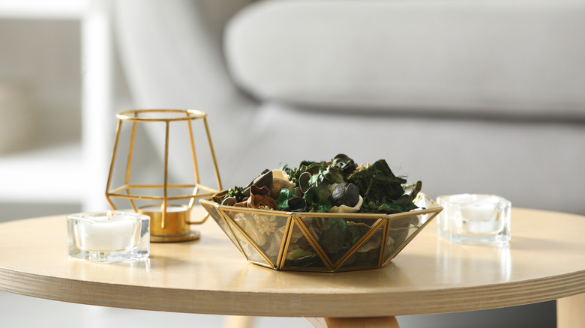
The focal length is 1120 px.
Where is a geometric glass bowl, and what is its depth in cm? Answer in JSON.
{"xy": [321, 236], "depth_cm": 88.0}
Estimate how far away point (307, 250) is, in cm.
89.3
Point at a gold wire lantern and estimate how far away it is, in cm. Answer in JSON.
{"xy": [161, 205], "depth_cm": 111.0}
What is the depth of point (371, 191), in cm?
92.0
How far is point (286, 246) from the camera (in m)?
0.887
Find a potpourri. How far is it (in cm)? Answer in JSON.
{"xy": [326, 198], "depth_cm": 90.0}
